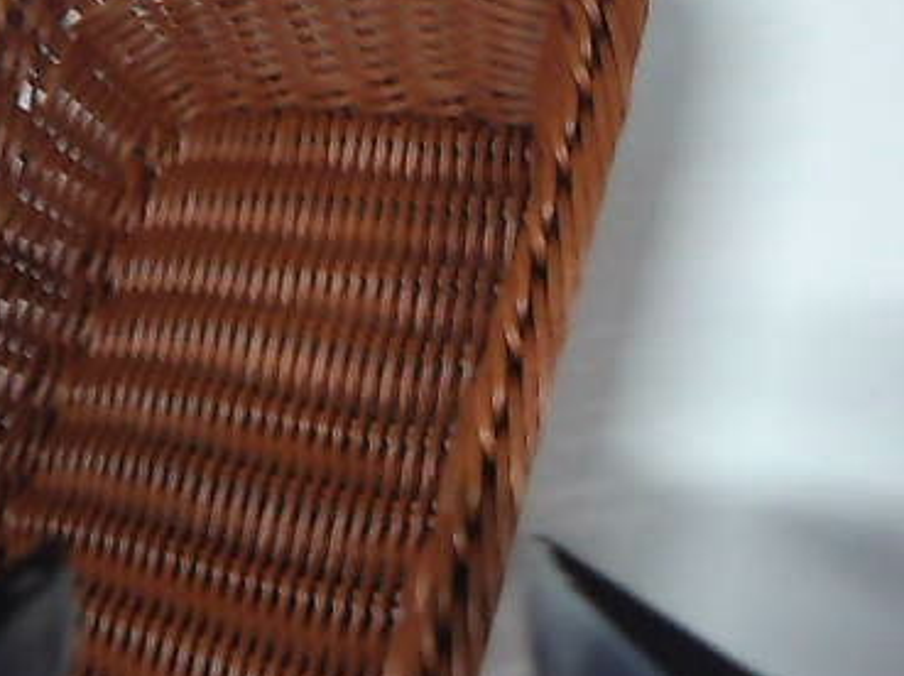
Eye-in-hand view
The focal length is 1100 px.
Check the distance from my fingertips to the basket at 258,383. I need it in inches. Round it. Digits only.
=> 7
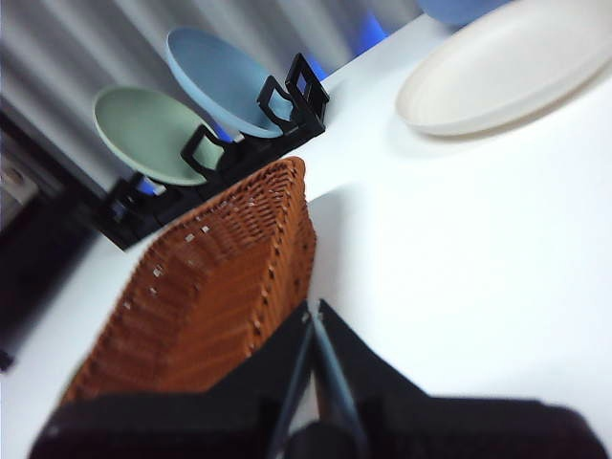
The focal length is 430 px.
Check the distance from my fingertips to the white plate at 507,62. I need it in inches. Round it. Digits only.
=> 14
